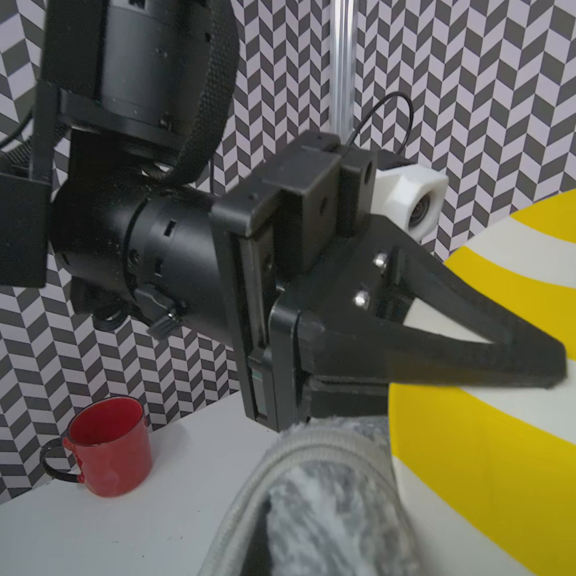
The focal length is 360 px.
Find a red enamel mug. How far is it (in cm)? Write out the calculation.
Location: (112, 452)
Endpoints: (74, 417), (136, 485)
Apparent span = √((136 - 74)² + (485 - 417)²) = 92 px
Actual span ≈ 11.4 cm
Distance = focal length · actual span / apparent span = 360 · 11.4 / 92 = 44.6 cm
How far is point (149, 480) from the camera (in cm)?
46.8
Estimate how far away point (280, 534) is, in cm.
6.1
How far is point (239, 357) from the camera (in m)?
0.120
